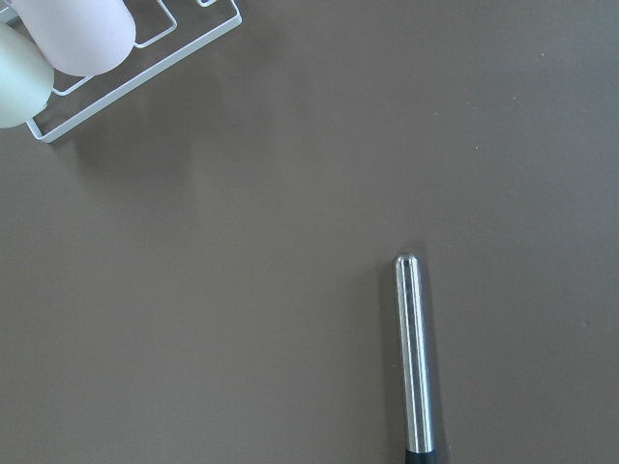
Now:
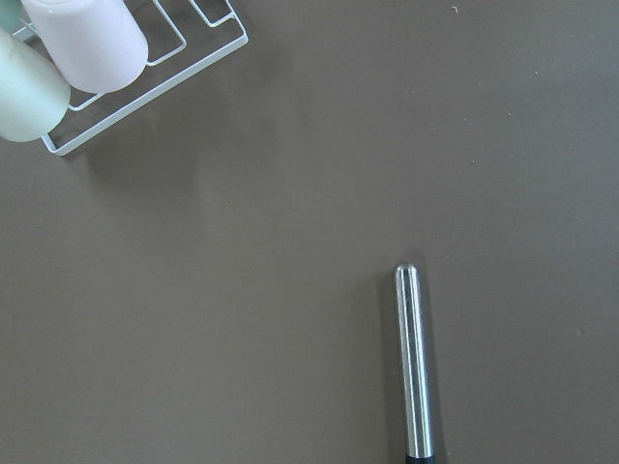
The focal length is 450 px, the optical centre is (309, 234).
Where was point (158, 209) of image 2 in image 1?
[149, 198]
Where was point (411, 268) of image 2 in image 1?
[412, 258]
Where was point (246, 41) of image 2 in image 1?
[239, 21]
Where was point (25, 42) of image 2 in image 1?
[8, 23]
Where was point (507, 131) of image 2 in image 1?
[512, 117]
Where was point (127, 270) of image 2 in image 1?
[118, 261]
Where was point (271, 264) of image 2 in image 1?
[267, 255]
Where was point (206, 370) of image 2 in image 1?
[201, 364]
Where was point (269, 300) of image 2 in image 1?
[265, 292]
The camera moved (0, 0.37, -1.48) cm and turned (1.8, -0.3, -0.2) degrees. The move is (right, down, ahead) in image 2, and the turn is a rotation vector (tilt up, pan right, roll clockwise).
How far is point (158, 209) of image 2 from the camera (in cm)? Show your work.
Same point in image 1: (149, 198)
Lens distortion: small
With the camera's turn undone = (149, 198) rotated by (-1.8, 0.3, 0.2) degrees = (152, 212)
Parallax in x = 152 - 158 = -6 px, too small to triangulate
Depth by eye ≈ 45.2 cm
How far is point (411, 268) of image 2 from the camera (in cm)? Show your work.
Same point in image 1: (412, 258)
Lens distortion: small
With the camera's turn undone = (412, 258) rotated by (-1.8, 0.3, 0.2) degrees = (415, 273)
Parallax in y = 273 - 268 = 5 px, too small to triangulate
Depth by eye ≈ 41.9 cm
